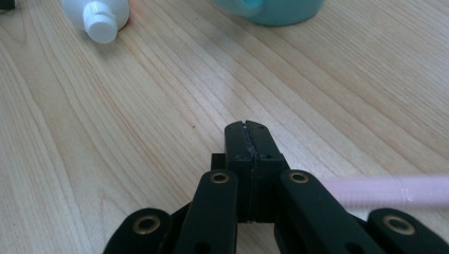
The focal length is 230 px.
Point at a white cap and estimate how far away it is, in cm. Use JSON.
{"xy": [100, 22], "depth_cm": 12.8}
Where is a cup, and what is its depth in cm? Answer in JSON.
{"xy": [268, 13], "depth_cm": 13.3}
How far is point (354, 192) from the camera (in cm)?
8.7
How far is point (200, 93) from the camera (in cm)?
13.1
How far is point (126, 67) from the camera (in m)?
0.147
